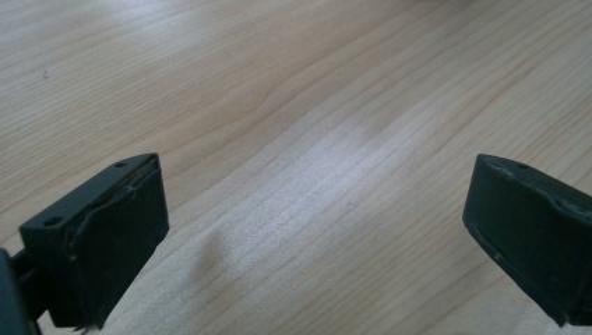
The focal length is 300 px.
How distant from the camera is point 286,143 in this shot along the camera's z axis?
0.138 meters

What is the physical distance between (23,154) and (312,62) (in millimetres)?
145

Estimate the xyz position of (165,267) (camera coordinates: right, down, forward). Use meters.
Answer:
(-0.049, 0.038, 0.114)

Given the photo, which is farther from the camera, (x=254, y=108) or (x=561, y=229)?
(x=254, y=108)

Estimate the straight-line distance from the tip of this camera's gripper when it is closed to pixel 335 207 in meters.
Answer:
0.015

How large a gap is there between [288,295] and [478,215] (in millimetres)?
67

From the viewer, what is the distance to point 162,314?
10.6 centimetres

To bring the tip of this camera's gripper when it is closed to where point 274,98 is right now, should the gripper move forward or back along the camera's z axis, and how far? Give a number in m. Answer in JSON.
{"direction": "forward", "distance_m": 0.037}

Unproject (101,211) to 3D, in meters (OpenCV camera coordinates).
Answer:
(-0.042, 0.009, 0.064)

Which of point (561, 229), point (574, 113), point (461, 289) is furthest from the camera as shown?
point (574, 113)

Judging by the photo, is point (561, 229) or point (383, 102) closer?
point (561, 229)

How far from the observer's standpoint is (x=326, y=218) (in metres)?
0.121

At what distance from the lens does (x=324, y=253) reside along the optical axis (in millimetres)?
115

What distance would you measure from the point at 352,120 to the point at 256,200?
0.192 feet

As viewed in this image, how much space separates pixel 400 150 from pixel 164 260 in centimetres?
10.8

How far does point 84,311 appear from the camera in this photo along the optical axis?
6.1 centimetres

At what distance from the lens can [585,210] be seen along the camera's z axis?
0.060 metres

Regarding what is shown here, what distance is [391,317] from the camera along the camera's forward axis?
105 millimetres

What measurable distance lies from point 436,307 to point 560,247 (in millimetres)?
54

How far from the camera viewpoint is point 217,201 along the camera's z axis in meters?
0.126

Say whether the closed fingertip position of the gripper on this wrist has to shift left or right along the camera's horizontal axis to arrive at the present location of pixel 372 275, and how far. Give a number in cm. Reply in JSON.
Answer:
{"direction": "right", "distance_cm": 1.8}

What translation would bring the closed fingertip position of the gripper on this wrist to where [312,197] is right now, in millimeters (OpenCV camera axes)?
(-3, 5, 12)

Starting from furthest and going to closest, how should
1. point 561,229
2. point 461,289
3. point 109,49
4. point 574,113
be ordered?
1. point 109,49
2. point 574,113
3. point 461,289
4. point 561,229

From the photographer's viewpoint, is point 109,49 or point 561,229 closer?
point 561,229

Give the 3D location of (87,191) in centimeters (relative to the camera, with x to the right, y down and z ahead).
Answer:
(-4.7, 0.5, 6.8)

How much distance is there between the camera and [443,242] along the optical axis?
116mm
